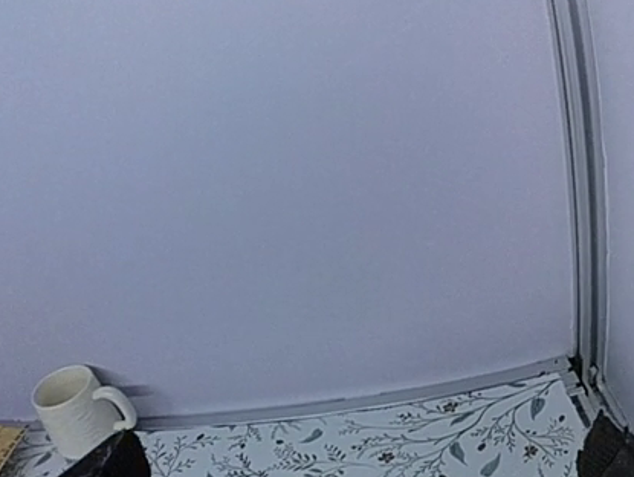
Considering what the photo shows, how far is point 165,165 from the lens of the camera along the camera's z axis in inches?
20.13

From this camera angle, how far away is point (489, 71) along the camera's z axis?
0.447m

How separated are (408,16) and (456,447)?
0.414 m

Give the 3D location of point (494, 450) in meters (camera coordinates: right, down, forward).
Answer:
(0.167, 0.208, 0.457)

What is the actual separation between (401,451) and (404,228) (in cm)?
22.7

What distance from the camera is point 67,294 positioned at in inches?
23.05

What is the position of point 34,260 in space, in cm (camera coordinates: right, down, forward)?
(-34.4, 3.2, 57.3)

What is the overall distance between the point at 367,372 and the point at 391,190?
220 millimetres

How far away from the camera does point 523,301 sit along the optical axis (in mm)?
539

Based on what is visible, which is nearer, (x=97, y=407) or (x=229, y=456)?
(x=229, y=456)

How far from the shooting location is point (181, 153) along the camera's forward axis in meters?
0.505

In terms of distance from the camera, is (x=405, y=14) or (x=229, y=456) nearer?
(x=405, y=14)

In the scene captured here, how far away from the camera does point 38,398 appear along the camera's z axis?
22.89 inches

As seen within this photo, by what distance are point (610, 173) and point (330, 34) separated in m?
0.292

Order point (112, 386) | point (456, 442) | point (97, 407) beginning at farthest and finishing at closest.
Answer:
point (112, 386) → point (97, 407) → point (456, 442)

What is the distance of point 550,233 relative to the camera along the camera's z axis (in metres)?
0.505

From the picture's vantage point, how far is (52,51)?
47.2 cm

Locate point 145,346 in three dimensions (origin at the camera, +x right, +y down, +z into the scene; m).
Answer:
(-0.208, 0.132, 0.603)

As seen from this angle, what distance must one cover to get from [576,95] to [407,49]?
0.544 ft

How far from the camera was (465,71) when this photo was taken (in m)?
0.450

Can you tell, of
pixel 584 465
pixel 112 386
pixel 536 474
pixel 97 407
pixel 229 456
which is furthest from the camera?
pixel 112 386

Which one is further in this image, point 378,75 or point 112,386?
point 112,386

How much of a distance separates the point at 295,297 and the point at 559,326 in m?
0.302
